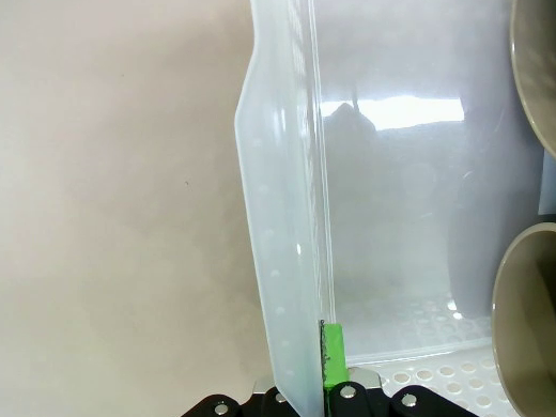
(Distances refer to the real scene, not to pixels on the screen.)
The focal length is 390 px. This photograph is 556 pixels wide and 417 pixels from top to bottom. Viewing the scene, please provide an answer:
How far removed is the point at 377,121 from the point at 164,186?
9.4cm

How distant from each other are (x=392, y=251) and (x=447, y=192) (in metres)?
0.037

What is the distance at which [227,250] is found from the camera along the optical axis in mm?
172

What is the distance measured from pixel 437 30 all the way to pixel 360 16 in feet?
0.113

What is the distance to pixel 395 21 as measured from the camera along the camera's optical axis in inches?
5.66

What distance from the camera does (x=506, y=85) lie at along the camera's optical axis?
15.1cm

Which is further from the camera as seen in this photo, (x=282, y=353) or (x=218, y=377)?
(x=218, y=377)

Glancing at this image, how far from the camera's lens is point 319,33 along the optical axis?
14.5 centimetres

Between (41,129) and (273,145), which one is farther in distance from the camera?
(41,129)

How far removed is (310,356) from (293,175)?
4.4cm

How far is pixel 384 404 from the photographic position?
90 millimetres

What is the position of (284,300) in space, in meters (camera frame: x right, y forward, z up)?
(0.001, 0.085, -0.021)

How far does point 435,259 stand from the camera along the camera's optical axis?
0.174m

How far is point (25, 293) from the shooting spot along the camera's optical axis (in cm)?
17.1

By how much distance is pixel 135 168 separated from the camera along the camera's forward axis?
158mm

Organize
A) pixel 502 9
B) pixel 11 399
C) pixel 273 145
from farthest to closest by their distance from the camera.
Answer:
pixel 11 399
pixel 502 9
pixel 273 145

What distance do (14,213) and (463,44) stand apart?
8.70 inches

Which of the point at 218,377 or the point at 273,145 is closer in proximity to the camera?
the point at 273,145

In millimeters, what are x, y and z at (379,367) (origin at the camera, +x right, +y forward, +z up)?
(53, 187, -83)

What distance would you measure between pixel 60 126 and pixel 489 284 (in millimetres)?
222

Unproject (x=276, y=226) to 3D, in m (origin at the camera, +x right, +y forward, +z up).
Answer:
(0.000, 0.081, -0.004)

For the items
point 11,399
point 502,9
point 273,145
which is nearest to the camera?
point 273,145

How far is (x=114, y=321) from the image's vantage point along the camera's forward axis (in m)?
0.179
